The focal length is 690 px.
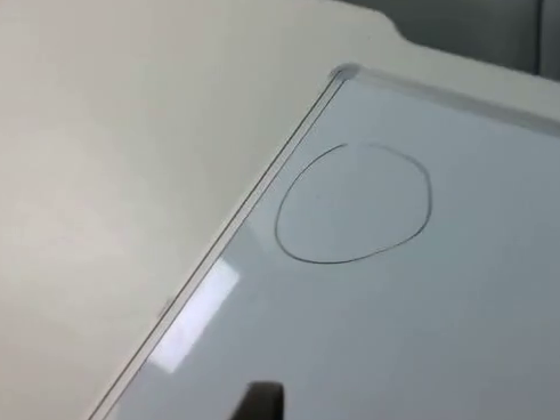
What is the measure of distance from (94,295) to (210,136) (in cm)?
18.7

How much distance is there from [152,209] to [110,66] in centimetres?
21.5

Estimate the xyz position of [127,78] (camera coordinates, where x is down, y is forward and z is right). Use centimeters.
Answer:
(-13.9, 75.9, -16.2)

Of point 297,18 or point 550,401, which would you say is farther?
point 297,18

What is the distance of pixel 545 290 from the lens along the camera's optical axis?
495mm

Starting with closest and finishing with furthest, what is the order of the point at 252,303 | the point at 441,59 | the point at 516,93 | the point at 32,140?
the point at 252,303 → the point at 516,93 → the point at 441,59 → the point at 32,140

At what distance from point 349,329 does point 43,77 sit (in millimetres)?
480

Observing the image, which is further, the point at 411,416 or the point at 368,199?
the point at 368,199

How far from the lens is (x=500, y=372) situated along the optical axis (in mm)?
468

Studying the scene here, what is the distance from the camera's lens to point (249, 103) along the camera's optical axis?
69.4 centimetres

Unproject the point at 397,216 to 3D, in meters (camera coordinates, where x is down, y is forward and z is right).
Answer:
(0.005, 0.563, 0.096)

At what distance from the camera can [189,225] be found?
24.47 inches

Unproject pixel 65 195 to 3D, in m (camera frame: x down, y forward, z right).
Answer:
(-0.013, 0.681, -0.205)

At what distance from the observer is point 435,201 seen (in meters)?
0.56

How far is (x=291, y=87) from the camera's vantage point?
692 mm

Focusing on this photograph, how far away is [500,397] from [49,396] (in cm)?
34.5

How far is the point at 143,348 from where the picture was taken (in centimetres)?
55.6

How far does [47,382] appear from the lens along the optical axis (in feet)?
1.85

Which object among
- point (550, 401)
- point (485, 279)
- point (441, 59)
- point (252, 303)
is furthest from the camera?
point (441, 59)

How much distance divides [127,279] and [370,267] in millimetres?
212

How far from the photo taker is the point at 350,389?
489 millimetres

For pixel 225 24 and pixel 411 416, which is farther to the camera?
pixel 225 24

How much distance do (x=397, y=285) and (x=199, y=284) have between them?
0.17m
